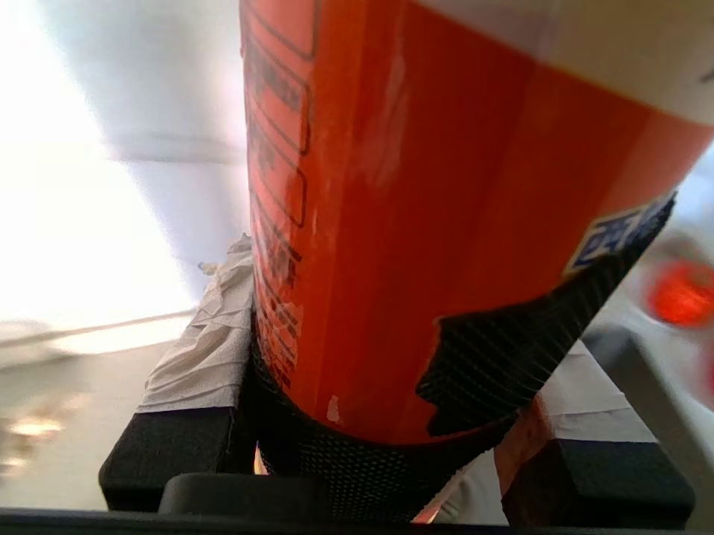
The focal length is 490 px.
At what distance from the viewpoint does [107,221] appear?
42.1 centimetres

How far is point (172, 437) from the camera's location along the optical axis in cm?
7.7

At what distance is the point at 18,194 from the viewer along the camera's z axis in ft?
1.229

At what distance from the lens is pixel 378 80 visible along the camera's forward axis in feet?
0.154

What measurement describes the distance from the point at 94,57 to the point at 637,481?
1.163 ft

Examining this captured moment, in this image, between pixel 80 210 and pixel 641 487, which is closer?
pixel 641 487

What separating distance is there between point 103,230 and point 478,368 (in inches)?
17.35

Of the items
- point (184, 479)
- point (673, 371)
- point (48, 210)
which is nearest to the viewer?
point (184, 479)

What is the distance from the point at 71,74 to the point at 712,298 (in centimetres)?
69.6

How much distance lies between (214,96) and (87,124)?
95mm

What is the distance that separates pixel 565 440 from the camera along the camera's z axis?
84mm

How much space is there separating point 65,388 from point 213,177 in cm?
33.0

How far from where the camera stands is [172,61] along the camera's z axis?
321 mm

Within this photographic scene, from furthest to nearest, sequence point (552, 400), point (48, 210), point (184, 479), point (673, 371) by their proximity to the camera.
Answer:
point (673, 371)
point (48, 210)
point (552, 400)
point (184, 479)

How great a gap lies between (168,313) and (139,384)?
0.296 ft

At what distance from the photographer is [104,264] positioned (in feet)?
1.514

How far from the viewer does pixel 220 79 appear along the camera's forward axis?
34.2 cm

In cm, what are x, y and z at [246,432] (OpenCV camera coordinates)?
(-2.1, 3.1, 9.0)

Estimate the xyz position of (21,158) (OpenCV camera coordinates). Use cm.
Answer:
(-25.5, -8.3, 35.1)

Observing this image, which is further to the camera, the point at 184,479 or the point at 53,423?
the point at 53,423

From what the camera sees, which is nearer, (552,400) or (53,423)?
(552,400)

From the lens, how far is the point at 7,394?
528 mm

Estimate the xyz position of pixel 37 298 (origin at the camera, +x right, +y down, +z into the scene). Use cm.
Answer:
(-32.8, 3.2, 47.4)
